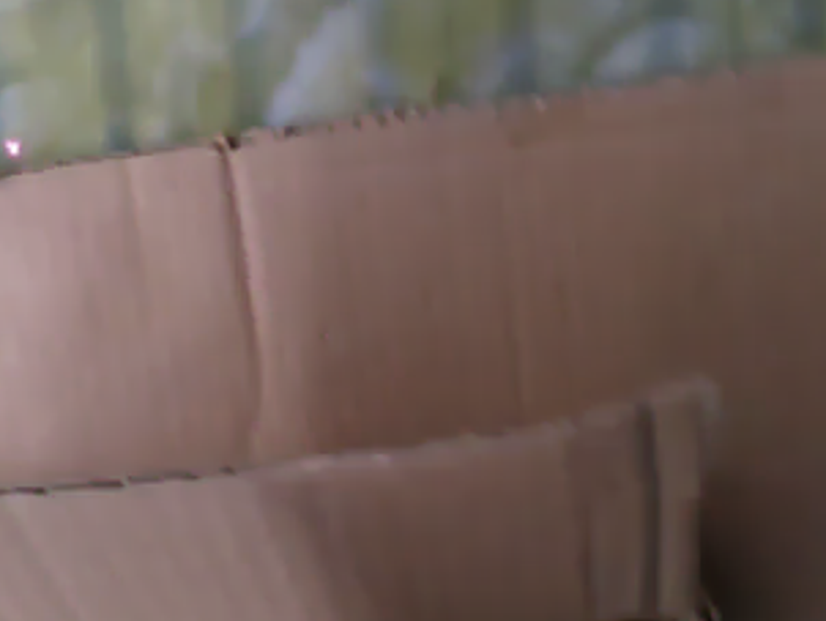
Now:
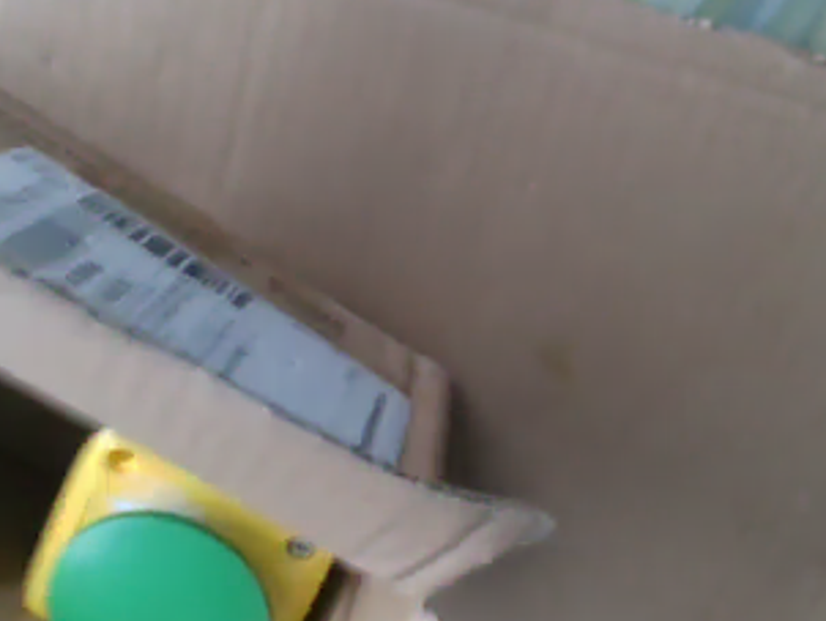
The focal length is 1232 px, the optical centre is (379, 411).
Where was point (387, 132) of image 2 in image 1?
[665, 267]
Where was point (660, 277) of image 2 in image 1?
out of view
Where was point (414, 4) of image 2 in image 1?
[647, 139]
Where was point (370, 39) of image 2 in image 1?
[617, 188]
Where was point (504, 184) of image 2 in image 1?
[800, 266]
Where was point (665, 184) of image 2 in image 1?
out of view
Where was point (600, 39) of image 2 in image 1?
out of view
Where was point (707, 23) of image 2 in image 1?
out of view
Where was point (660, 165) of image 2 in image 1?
out of view
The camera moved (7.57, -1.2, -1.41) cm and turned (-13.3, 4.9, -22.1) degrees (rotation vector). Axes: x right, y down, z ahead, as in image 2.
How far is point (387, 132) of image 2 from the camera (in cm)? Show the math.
Match in image 1: (665, 267)
Lens distortion: small
Corrected for the turn = (665, 267) rotated by (13.3, -4.9, 22.1) degrees = (658, 81)
Disparity in x = 658 − 387 = 271 px
Pixels from centre = 658 − 379 = 279 px
Depth = (focal length × move right − pixels from centre × move ahead) ÷ disparity = (1232 × 7.57 − 279 × (-1.41)) ÷ 271 = (9326.24 − (-393.39)) ÷ 271 = 9719.63 ÷ 271 = 35.9 cm
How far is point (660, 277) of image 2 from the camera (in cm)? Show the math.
Match in image 1: out of view, so can't triangulate
Estimated depth ≈ 36.5 cm
